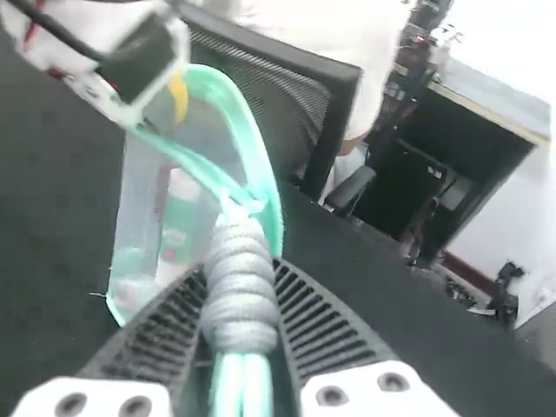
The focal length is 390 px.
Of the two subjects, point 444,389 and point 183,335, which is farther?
point 444,389

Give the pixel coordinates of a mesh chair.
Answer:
(287, 105)

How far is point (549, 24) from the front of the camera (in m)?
1.512

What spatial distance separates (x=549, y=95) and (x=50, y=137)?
181.7 centimetres

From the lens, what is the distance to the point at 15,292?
0.308 m

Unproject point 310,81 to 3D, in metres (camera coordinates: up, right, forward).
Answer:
(0.165, 0.051, 0.529)

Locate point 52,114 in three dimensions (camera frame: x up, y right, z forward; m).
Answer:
(0.116, -0.284, 0.512)

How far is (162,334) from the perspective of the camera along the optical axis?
0.306ft

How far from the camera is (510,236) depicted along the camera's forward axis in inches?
64.33

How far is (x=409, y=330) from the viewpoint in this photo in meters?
0.410

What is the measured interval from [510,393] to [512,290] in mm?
1496

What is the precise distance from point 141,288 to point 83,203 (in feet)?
0.542

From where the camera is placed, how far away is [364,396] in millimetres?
73

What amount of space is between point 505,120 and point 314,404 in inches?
59.90

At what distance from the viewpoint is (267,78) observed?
0.550 meters

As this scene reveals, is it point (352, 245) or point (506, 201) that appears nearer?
point (352, 245)

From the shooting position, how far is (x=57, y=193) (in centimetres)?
40.5
